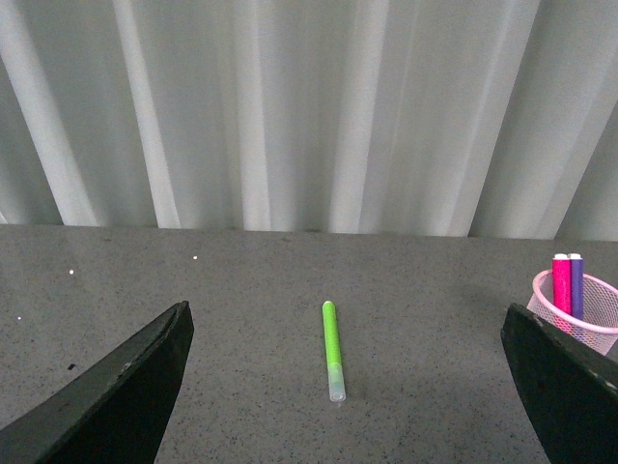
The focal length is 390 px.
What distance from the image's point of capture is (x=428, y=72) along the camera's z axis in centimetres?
55.9

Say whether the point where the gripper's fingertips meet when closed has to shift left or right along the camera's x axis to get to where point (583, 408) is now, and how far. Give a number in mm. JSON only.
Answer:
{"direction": "right", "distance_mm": 44}

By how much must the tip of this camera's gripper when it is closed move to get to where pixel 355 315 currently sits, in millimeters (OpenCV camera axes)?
(51, 77, 386)

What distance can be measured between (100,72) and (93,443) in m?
0.613

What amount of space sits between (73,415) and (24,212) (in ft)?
2.476

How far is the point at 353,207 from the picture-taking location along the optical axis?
629 millimetres

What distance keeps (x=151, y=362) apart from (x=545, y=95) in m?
0.648

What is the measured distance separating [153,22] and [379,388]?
1.665 feet

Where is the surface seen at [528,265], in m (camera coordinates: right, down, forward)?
(0.347, 0.044, 0.604)

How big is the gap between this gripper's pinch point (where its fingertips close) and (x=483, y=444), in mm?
336

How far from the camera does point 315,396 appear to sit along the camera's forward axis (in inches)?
15.12

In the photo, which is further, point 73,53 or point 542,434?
point 73,53

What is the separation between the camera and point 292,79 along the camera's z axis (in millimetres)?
533

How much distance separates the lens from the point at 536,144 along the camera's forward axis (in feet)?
1.925

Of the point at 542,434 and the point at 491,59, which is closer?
the point at 542,434

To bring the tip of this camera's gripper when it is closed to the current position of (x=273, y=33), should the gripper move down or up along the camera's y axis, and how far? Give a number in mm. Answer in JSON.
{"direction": "up", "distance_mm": 278}

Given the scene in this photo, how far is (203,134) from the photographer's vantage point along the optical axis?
23.63 inches

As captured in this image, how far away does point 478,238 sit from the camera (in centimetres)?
66.8

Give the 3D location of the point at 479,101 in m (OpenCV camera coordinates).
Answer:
(0.236, -0.187, 0.529)

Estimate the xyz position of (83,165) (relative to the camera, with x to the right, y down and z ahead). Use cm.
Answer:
(-34.9, -11.1, 59.2)

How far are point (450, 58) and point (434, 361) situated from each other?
0.405 m

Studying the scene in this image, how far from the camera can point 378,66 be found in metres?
0.498

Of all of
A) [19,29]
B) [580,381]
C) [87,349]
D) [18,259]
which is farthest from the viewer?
[18,259]

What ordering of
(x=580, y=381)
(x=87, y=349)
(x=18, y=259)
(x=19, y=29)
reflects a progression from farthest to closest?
(x=18, y=259)
(x=19, y=29)
(x=87, y=349)
(x=580, y=381)

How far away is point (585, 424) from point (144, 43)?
1.834 feet

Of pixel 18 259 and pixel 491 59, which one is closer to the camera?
pixel 491 59

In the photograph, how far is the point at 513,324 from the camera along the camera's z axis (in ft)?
0.312
